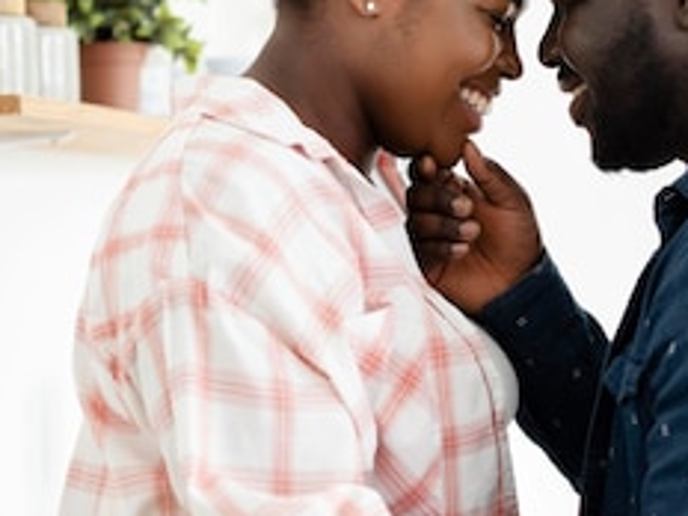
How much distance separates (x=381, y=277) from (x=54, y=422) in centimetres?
116

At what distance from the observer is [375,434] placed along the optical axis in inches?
55.4

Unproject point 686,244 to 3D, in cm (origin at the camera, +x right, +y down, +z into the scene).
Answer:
(24, -1, 141)

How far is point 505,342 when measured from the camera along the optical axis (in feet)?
5.72

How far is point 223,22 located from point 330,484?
2105 mm

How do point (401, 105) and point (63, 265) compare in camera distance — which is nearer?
point (401, 105)

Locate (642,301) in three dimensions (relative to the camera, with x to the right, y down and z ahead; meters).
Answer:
(0.22, 0.03, 1.50)

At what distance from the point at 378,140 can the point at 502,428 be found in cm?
25

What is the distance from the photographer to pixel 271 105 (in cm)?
146

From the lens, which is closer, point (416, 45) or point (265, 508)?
point (265, 508)

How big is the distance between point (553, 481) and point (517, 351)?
2017 millimetres

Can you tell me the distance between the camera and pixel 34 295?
2.46 metres

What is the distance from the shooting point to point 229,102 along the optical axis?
4.76ft

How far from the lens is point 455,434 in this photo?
4.85 ft

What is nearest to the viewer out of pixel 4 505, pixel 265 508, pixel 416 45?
pixel 265 508

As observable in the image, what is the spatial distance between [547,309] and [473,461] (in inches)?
11.6

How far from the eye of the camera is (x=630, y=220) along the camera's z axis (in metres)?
3.69

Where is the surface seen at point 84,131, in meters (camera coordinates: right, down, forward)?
(-0.28, -0.14, 2.17)

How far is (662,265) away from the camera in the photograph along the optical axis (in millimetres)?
1456

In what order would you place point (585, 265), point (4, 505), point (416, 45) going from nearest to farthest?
point (416, 45) < point (4, 505) < point (585, 265)

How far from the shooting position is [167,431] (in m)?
1.31

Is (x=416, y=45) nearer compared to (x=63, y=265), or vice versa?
(x=416, y=45)

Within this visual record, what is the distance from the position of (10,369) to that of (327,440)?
1.13 meters
